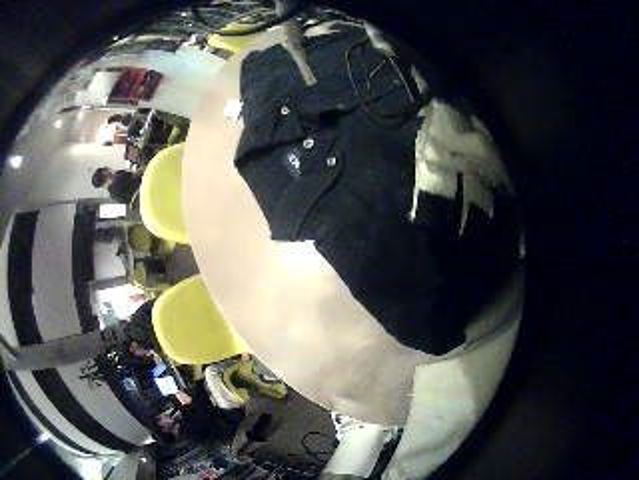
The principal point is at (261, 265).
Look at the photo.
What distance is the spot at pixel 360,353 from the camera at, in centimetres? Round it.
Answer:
about 12 cm
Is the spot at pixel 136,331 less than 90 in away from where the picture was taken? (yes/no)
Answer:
yes
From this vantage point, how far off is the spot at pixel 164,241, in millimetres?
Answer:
about 2389 mm
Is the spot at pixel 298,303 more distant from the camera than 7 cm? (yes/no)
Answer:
yes
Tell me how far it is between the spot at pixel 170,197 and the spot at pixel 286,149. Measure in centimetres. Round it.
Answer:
about 48 cm
